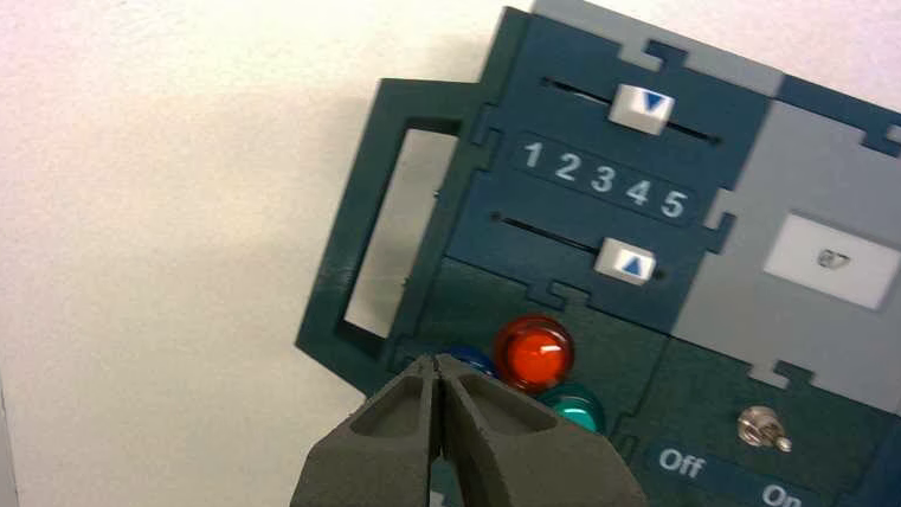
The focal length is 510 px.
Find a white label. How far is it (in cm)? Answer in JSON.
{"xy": [827, 260], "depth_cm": 20.1}
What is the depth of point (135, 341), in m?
0.319
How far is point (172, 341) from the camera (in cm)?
31.8
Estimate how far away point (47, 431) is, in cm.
33.2
